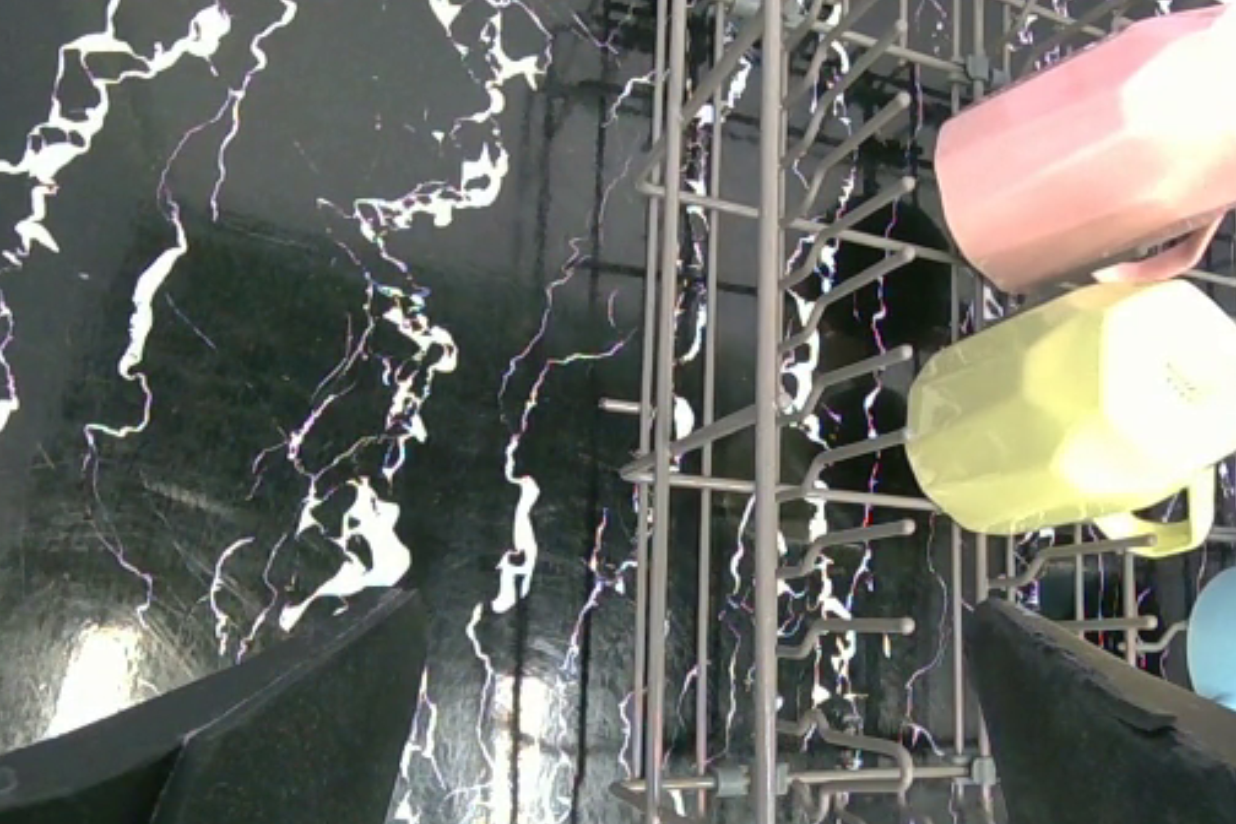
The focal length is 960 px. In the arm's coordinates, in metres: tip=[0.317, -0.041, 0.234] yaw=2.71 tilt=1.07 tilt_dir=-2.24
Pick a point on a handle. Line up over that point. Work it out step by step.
Handle: pixel (1173, 535)
Going straight down, the gripper lands at: (464, 636)
Error right in the image: about 0.255 m
Error up in the image: about 0.041 m
Image right, in the arm's axes = (cos(yaw), sin(yaw)) = (cos(2.71), sin(2.71)) = (-0.908, 0.418)
Image up, in the arm's axes = (-sin(yaw), cos(yaw)) = (-0.418, -0.908)
Move = error right * image right + error up * image up = 0.255 * (-0.908, 0.418) + 0.041 * (-0.418, -0.908) = (-0.249, 0.069) m
New position = tip + move = (0.317, -0.041) + (-0.249, 0.069) = (0.068, 0.028) m
Length of the move = sqrt((-0.249)^2 + 0.069^2) = 0.258 m
Lined up already (within 0.02 m)? 0.258 >= 0.02, so no
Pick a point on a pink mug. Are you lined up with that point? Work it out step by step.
Pink mug: pixel (1124, 148)
Going straight down, the gripper lands at: (464, 636)
Error right in the image: about 0.200 m
Error up in the image: about 0.171 m
Image right, in the arm's axes = (cos(yaw), sin(yaw)) = (cos(2.71), sin(2.71)) = (-0.908, 0.418)
Image up, in the arm's axes = (-sin(yaw), cos(yaw)) = (-0.418, -0.908)
Move = error right * image right + error up * image up = 0.200 * (-0.908, 0.418) + 0.171 * (-0.418, -0.908) = (-0.253, -0.072) m
New position = tip + move = (0.317, -0.041) + (-0.253, -0.072) = (0.064, -0.113) m
Length of the move = sqrt((-0.253)^2 + (-0.072)^2) = 0.263 m
Lined up (within 0.02 m)? 0.263 >= 0.02, so no
